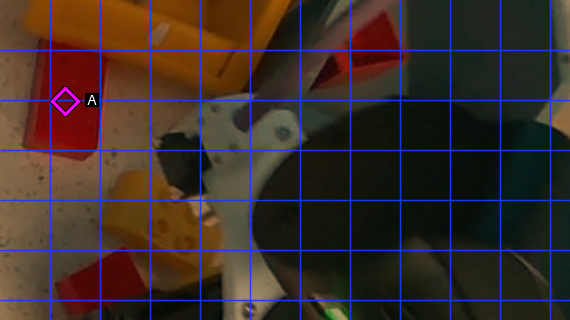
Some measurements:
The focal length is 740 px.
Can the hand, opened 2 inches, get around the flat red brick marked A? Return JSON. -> {"result": true}
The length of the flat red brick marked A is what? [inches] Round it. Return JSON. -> {"result_in": 2}
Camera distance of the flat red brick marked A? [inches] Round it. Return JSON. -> {"result_in": 14}
